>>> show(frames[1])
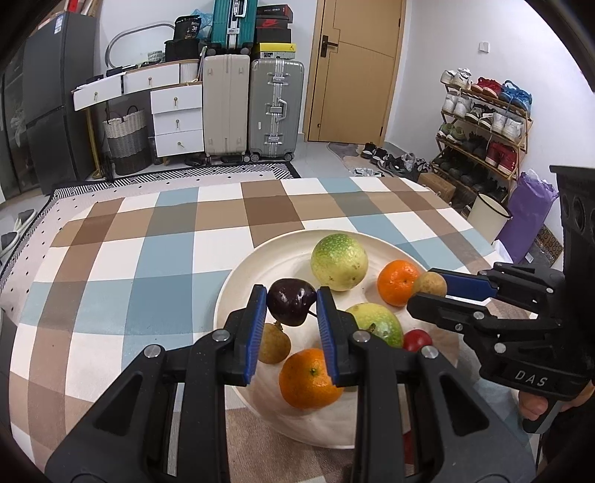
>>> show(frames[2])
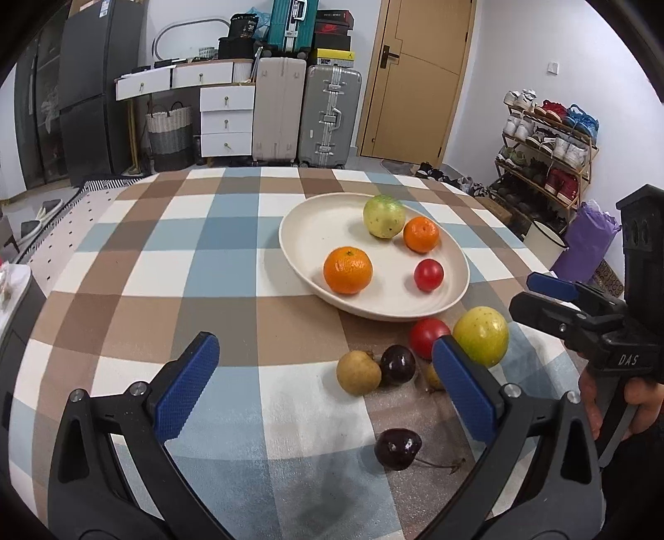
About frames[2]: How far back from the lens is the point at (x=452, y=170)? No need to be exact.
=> 2.4 m
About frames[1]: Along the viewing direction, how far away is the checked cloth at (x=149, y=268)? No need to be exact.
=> 0.2 m
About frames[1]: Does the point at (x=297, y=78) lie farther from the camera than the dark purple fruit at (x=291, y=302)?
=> yep
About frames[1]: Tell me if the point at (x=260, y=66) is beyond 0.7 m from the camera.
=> yep
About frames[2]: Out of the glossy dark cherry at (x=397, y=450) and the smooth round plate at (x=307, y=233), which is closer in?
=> the glossy dark cherry
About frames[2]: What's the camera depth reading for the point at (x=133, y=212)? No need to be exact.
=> 0.3 m
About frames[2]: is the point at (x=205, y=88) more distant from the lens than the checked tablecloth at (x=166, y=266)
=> yep
